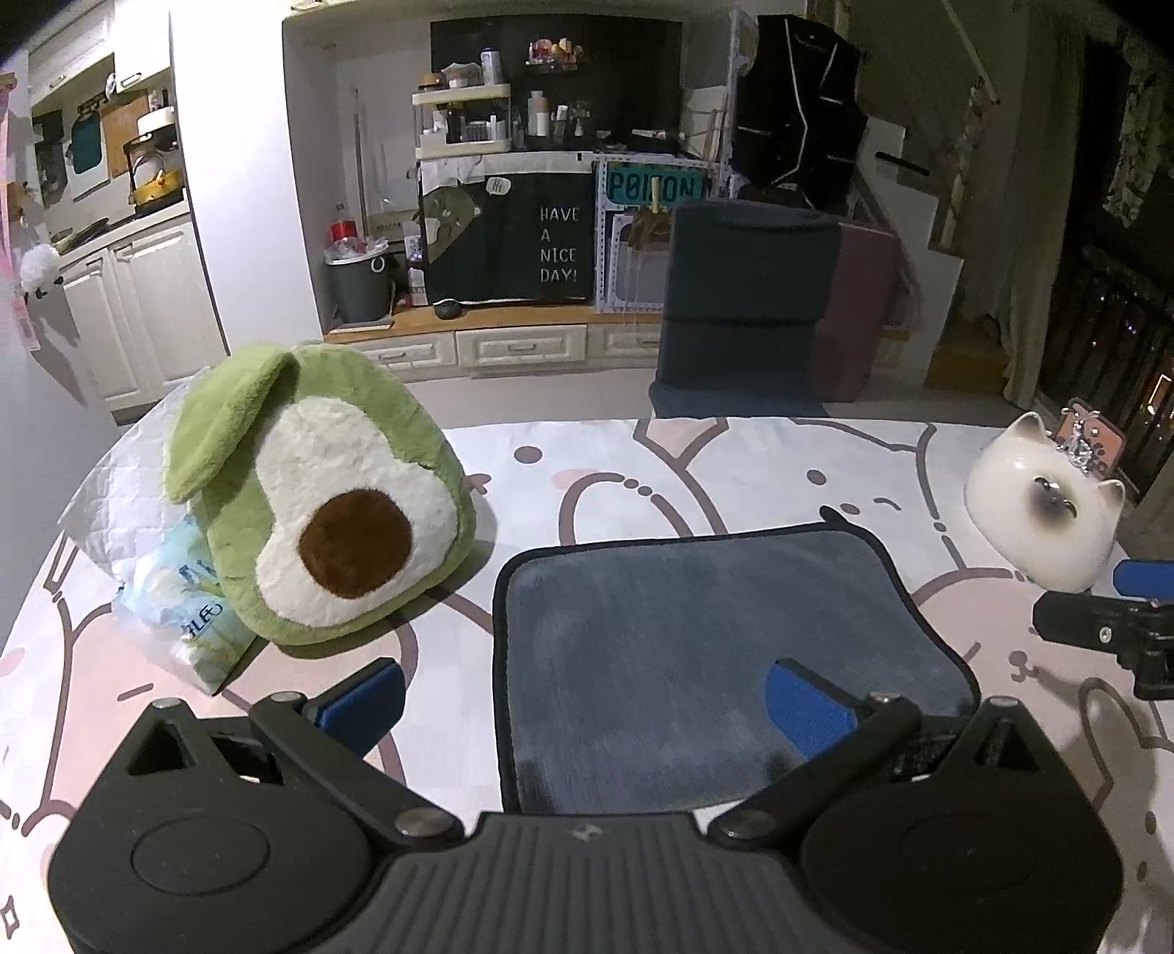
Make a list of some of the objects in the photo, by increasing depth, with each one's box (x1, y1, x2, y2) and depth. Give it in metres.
green avocado plush pillow: [165, 344, 475, 644]; 0.291 m
dark gray mat: [494, 520, 978, 814]; 0.312 m
dark gray chair: [649, 200, 841, 418]; 1.020 m
black letter board: [423, 171, 594, 304]; 1.726 m
gray trash bin: [327, 247, 394, 326]; 1.750 m

